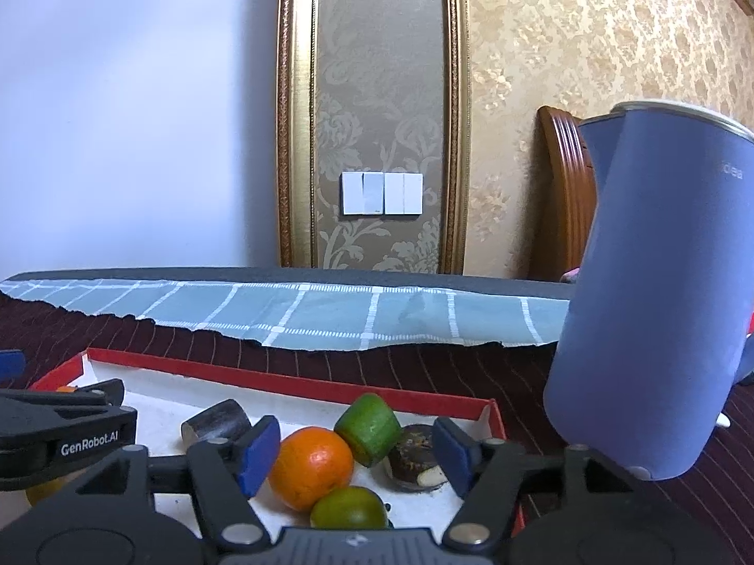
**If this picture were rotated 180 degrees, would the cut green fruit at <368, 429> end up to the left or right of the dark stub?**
Left

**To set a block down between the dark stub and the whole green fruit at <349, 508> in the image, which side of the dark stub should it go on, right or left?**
Right

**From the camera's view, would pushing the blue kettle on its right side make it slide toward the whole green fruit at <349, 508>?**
Yes

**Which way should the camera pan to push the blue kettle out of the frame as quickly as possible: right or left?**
Left

